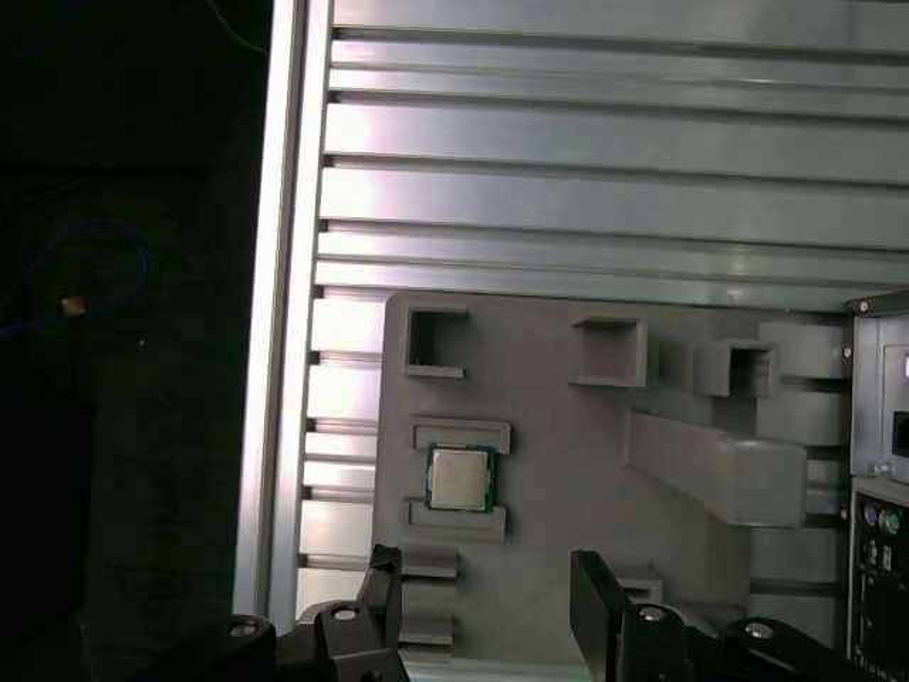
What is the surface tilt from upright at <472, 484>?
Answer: 89 degrees
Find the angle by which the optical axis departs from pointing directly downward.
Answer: 5 degrees
